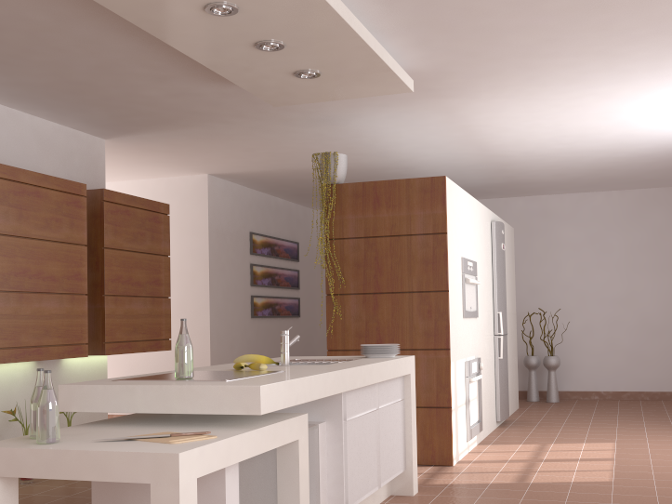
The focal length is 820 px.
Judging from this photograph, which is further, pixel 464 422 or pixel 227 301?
pixel 227 301

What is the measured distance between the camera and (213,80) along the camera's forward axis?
5.12m

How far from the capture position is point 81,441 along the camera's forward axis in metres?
2.64

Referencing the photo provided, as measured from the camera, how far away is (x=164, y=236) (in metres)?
6.74

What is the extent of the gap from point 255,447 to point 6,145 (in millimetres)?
3684

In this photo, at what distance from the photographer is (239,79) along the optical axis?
4.63 meters

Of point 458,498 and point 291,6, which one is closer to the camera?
point 291,6

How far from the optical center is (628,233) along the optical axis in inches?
384

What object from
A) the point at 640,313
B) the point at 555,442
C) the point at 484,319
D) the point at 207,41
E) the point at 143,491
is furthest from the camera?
the point at 640,313

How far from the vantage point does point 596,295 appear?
982 centimetres

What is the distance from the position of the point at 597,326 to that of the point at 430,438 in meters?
4.86

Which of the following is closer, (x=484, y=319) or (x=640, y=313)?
(x=484, y=319)

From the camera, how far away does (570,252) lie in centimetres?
995

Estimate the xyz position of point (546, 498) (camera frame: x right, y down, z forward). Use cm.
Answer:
(116, 137, 449)

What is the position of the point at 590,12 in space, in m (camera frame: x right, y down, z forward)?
(1.25, -1.17, 4.07)

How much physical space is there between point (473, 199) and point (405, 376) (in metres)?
2.45

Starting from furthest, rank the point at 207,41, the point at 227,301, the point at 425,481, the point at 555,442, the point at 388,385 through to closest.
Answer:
the point at 227,301 → the point at 555,442 → the point at 425,481 → the point at 388,385 → the point at 207,41

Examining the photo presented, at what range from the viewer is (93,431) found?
113 inches

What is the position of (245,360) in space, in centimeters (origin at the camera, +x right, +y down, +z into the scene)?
(-41, 49, 370)

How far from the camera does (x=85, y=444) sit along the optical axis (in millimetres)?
2579

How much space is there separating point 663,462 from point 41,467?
4.39m

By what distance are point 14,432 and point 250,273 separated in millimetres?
3892

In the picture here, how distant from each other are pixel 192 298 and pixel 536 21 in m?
5.01
